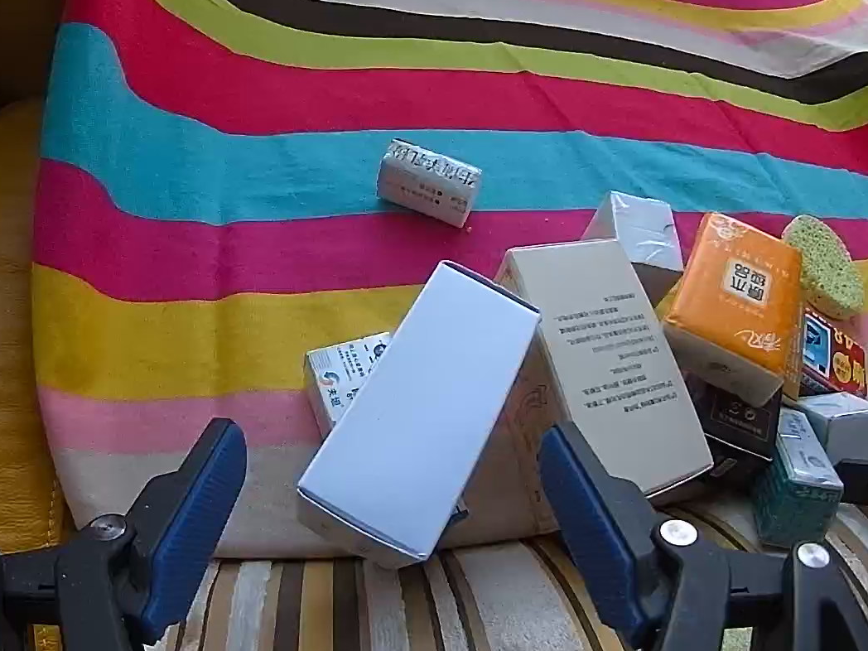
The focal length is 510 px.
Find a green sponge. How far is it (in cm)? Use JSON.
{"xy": [829, 277], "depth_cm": 23.4}
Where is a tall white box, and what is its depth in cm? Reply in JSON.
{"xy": [383, 486], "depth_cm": 11.1}
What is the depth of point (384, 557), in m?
0.12
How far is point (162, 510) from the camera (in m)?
0.08
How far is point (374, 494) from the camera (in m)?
0.11
